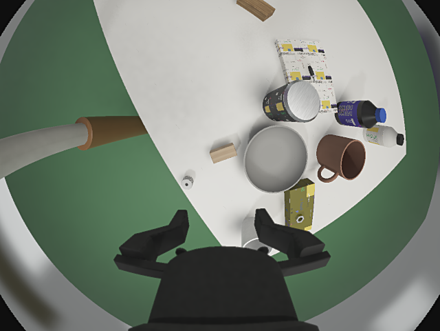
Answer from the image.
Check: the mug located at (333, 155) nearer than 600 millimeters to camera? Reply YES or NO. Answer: YES
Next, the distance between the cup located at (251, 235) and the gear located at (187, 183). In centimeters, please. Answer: about 17.7 centimeters
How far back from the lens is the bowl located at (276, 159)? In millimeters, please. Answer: about 341 millimeters
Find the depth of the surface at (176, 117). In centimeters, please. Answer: about 31.7 centimeters
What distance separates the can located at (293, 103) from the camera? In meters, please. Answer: about 0.197 meters
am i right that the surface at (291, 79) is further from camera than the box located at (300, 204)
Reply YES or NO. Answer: NO
